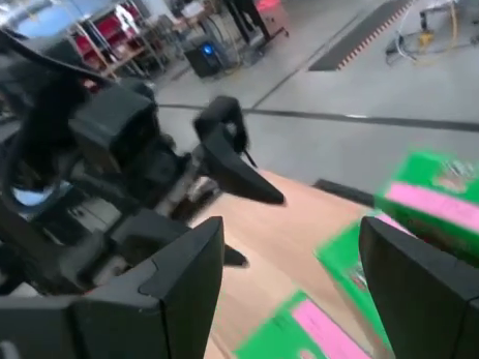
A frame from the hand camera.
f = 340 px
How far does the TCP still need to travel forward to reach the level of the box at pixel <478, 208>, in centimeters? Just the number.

3.6

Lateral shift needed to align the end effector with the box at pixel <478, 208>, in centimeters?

8.4 right

